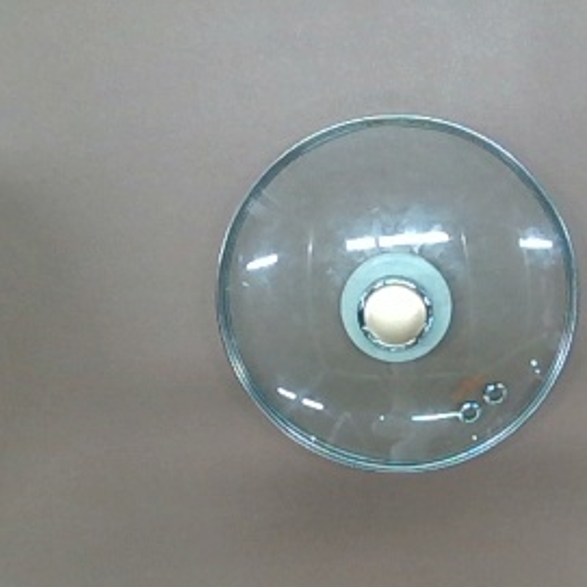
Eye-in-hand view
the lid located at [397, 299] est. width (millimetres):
236
